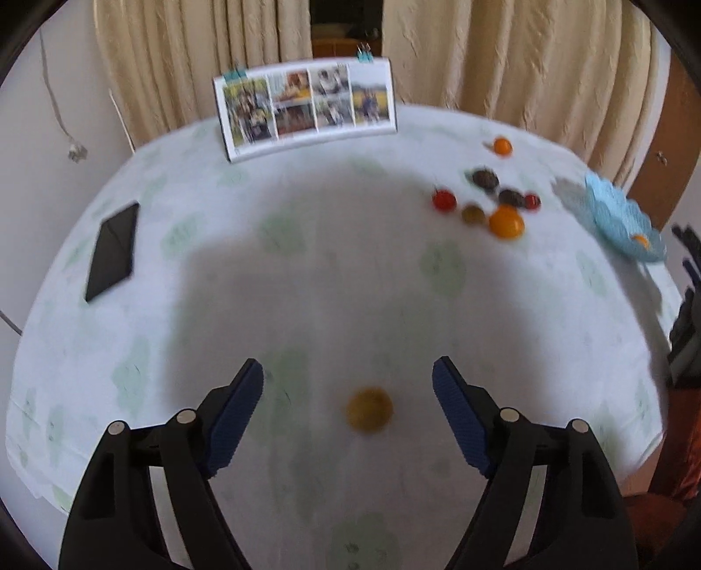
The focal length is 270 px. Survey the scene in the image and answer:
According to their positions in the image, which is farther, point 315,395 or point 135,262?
point 135,262

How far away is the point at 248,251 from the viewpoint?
239mm

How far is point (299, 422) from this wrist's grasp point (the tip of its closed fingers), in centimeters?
6.2

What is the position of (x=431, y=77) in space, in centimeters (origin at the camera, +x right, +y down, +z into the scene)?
(23.1, -58.6, 54.9)

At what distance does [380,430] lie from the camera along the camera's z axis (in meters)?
0.15

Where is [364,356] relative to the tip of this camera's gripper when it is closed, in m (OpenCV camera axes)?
(0.012, 0.011, 0.051)

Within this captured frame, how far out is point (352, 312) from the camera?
202mm

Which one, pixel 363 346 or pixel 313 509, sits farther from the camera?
pixel 363 346

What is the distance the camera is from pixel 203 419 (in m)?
0.07

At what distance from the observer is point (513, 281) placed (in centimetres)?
22.3

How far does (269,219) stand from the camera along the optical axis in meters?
0.27

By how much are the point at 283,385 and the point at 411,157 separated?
1.144 ft

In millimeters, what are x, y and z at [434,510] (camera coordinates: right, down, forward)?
(54, 135, 118)

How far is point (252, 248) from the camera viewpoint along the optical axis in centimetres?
24.0

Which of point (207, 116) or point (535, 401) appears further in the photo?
point (207, 116)

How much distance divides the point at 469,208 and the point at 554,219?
0.553 ft

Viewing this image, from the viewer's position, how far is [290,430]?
0.15 metres

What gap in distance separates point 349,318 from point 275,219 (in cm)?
13.7

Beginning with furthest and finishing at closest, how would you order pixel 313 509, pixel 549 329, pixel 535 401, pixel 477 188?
1. pixel 477 188
2. pixel 549 329
3. pixel 535 401
4. pixel 313 509

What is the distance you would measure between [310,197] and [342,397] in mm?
215

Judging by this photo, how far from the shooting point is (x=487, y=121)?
1.548 feet

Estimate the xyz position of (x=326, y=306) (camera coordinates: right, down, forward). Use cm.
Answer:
(-1.6, 1.3, 20.5)

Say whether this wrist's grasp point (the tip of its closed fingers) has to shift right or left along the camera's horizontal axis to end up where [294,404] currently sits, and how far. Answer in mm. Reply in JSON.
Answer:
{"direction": "left", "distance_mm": 34}

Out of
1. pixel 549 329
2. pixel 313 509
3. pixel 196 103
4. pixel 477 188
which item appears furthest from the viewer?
pixel 196 103

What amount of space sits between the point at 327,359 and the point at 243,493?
10.9 centimetres

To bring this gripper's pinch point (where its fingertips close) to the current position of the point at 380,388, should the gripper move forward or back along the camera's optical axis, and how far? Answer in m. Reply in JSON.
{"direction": "forward", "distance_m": 0.037}

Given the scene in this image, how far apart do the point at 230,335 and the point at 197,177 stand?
28.1 centimetres
